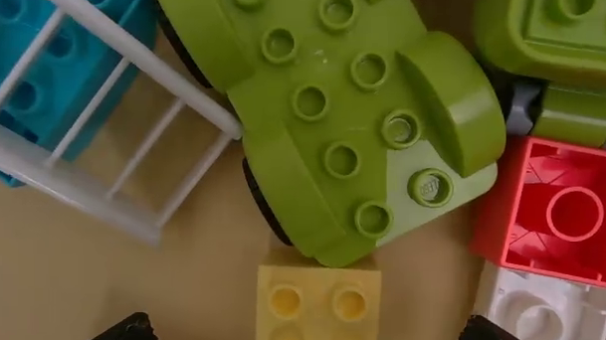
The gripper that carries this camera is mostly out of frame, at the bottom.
> If the end effector should aim straight at the studs, what in-plane move is needed, in cm?
1 cm right / 0 cm up
> how far from the pale yellow block are the gripper tips right now
[cm]
1 cm
